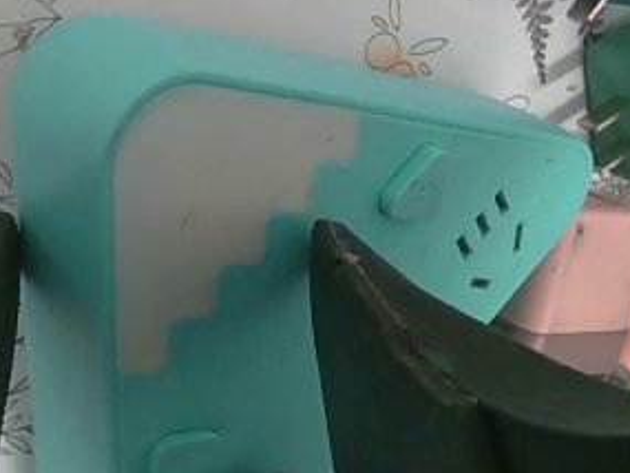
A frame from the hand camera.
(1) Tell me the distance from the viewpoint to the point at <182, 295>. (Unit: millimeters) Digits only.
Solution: 138
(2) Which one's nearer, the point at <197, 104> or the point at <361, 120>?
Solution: point at <197, 104>
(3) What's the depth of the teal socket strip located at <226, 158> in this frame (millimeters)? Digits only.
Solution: 131
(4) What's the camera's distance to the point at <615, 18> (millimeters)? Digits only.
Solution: 245
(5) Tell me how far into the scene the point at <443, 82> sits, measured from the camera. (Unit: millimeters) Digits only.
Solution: 218
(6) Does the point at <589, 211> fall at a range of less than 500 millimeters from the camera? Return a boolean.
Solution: true
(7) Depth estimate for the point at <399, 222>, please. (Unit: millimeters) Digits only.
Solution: 168
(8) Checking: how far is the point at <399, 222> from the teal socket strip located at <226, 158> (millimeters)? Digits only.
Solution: 48
